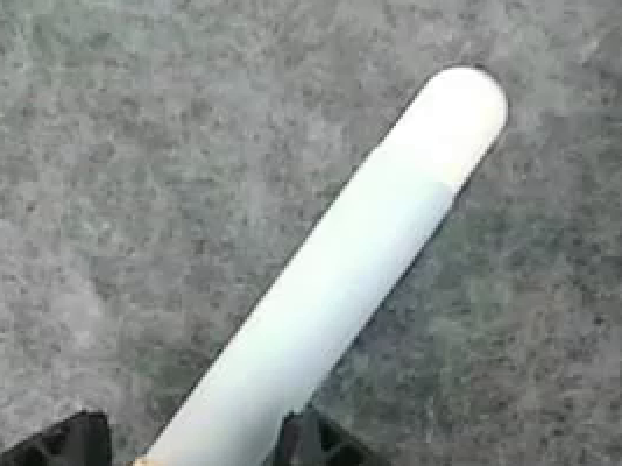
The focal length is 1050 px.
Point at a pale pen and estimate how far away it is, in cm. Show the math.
Position in the image: (301, 311)
Endpoints: (194, 387), (271, 444)
Size in the image = sqrt((271 - 194)^2 + (444 - 387)^2) = 96 px
Physical size ≈ 1.2 cm
Distance from the camera = focal length * physical size / size in the image = 1050 * 1.2 / 96 = 13.1 cm
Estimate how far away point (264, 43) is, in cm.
14.9
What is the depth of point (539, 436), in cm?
13.8
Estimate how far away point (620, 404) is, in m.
0.138
